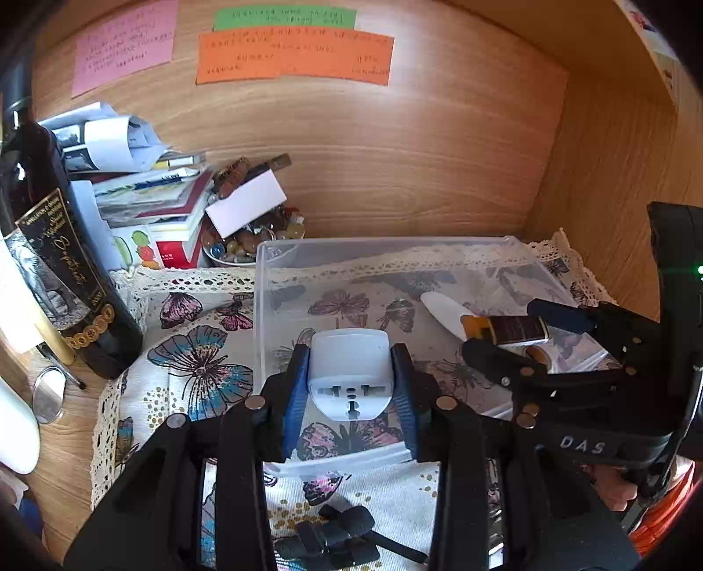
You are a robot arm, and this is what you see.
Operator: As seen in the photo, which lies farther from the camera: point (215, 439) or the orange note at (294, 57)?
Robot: the orange note at (294, 57)
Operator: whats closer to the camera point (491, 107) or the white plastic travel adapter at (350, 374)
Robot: the white plastic travel adapter at (350, 374)
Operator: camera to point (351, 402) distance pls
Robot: 4.2 in
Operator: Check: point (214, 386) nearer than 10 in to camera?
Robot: yes
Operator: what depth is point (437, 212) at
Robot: 14.6 in
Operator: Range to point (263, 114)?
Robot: 9.1 in
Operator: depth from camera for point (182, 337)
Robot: 7.4 in
